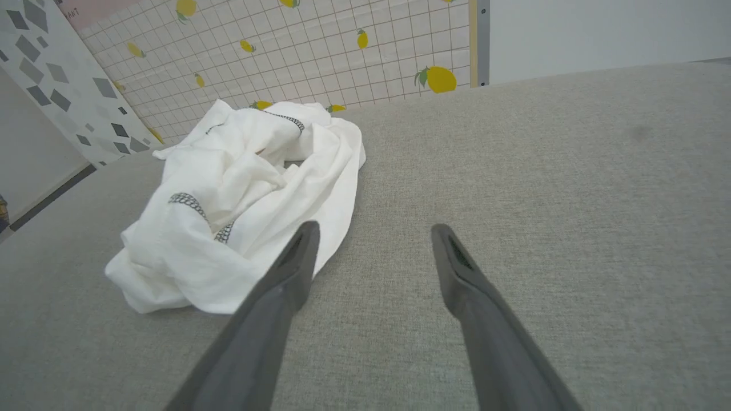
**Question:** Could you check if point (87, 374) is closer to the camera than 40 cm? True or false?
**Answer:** true

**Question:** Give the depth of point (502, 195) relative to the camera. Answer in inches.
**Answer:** 7.5 in

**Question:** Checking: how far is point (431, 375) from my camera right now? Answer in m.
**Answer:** 0.126 m

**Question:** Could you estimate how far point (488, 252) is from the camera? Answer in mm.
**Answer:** 161 mm

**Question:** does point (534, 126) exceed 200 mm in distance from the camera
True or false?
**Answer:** true

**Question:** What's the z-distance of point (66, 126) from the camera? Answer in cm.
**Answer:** 120.0 cm

